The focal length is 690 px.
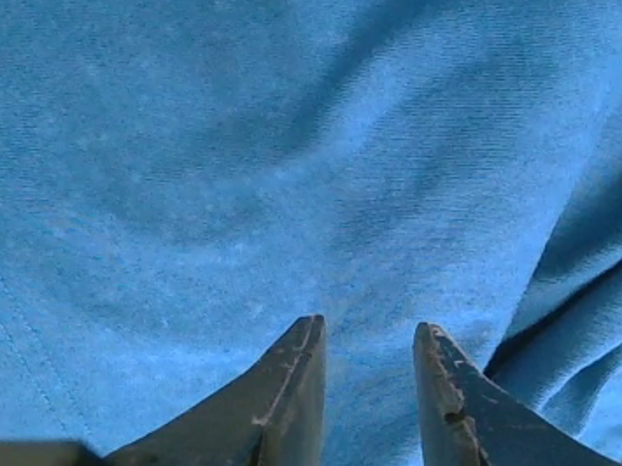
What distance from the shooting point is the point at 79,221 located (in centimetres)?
17.1

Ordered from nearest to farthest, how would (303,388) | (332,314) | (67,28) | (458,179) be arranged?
(303,388) < (67,28) < (458,179) < (332,314)

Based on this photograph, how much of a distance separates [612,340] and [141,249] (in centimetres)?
14.1

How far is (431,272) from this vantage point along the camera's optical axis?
185 mm

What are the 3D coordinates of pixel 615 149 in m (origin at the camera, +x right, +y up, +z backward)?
(0.085, 0.023, -0.183)

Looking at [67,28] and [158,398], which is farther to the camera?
[158,398]

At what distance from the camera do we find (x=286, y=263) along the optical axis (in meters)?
0.185

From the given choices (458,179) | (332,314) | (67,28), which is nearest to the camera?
(67,28)

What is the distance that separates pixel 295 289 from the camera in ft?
0.622

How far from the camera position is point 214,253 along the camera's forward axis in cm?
18.1

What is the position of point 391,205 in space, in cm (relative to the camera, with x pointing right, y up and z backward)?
(2.1, 0.7, -17.7)

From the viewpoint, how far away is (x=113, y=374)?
0.645 ft

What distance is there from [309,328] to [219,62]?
2.54 inches

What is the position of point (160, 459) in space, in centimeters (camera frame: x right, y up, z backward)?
(-1.6, -2.4, -7.3)

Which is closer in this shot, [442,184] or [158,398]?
[442,184]

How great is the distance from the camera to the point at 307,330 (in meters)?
0.131

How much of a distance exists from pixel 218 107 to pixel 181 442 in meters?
0.097

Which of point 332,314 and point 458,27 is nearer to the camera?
point 458,27

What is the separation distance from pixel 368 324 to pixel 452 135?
0.198ft

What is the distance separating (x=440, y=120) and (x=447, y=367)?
0.077 m

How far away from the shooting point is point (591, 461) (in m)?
0.069

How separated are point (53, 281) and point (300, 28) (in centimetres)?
8.9

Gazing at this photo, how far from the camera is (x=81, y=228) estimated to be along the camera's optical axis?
0.172m
